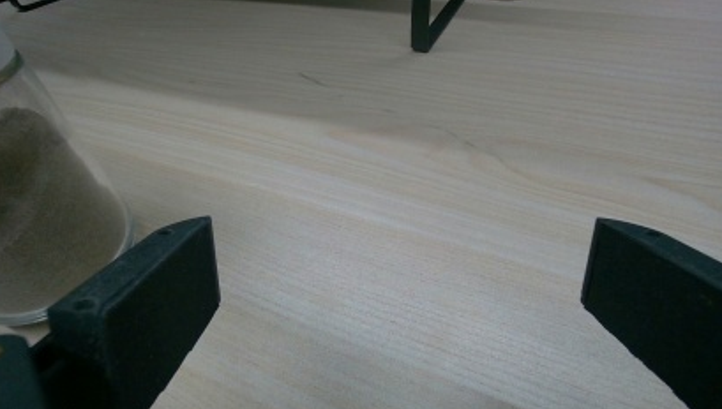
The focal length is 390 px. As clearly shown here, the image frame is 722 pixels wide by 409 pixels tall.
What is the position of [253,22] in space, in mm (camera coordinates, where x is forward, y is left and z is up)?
(452, 127, 216)

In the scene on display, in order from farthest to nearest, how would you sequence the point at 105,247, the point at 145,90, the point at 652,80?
the point at 145,90
the point at 652,80
the point at 105,247

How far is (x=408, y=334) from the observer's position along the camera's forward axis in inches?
6.80

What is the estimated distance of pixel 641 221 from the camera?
0.681 ft

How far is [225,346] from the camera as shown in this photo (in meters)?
0.17

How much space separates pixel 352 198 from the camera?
23.5 cm

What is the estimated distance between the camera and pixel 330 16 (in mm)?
447

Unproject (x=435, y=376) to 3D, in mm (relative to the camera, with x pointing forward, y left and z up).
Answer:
(159, -31, -71)

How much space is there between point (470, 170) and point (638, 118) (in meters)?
0.14

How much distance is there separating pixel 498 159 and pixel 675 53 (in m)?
0.22

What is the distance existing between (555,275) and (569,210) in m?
0.05

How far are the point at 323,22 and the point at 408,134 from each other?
0.781 feet

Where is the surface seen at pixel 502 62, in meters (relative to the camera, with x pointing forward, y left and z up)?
(0.341, -0.127, 0.128)

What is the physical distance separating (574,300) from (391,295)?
86 millimetres

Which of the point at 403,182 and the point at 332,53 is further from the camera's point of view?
the point at 332,53

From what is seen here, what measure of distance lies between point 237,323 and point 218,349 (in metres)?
0.01

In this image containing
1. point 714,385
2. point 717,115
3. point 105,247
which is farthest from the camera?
point 717,115

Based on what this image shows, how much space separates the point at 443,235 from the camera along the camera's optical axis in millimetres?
211

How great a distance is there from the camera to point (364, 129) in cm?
28.5

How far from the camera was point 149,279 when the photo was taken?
0.07 meters

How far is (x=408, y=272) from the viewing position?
7.70 inches

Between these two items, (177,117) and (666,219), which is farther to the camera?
(177,117)

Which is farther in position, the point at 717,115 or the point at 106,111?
the point at 106,111
